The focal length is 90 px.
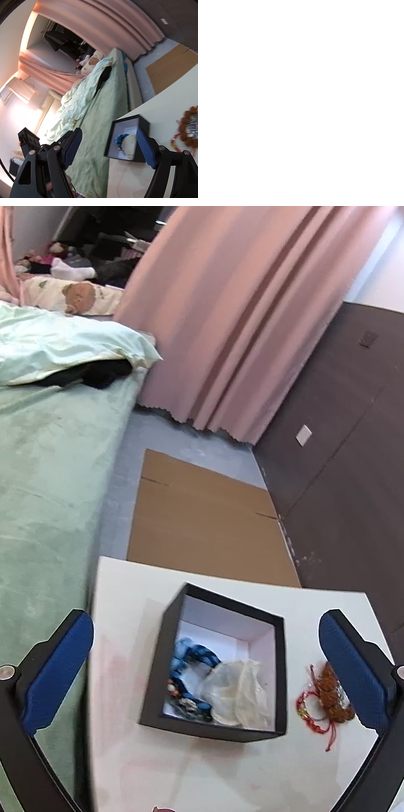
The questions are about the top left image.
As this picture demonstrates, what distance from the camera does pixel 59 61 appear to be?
2.12 meters

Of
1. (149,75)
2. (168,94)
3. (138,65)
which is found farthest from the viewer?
(138,65)

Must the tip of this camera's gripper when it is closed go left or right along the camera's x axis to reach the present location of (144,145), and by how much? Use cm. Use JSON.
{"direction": "right", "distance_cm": 2.9}

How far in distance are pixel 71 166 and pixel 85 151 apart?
0.17 m

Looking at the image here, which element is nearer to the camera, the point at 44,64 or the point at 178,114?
the point at 178,114

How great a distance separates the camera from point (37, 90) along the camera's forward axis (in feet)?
6.91

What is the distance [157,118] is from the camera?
8.11 inches

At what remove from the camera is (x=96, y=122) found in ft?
1.62

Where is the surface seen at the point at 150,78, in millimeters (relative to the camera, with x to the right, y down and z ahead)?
(588, -242, 945)

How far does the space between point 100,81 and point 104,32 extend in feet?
3.24

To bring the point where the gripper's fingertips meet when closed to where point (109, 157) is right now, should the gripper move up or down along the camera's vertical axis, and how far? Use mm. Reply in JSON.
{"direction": "down", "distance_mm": 105}

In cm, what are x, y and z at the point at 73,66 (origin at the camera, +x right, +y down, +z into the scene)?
(-70.0, -88.1, 234.2)

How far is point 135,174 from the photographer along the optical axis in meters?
0.16

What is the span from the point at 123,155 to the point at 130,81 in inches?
27.33

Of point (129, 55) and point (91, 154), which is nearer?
point (91, 154)

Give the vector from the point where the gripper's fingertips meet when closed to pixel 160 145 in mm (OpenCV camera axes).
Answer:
(123, 59, 33)

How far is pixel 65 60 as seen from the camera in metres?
2.26

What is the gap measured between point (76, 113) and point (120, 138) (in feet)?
2.01

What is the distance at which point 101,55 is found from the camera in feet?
5.16

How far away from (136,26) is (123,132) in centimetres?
144.8

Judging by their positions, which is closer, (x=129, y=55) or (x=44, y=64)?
(x=129, y=55)

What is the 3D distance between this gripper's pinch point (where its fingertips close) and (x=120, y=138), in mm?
135

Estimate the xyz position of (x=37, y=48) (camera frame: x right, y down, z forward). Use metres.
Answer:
(-1.668, -1.362, 1.838)

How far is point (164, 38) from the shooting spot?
3.455ft

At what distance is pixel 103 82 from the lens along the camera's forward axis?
77.0cm

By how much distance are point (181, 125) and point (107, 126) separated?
11.86 inches

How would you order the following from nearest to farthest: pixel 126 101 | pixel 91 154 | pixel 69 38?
pixel 91 154 → pixel 126 101 → pixel 69 38
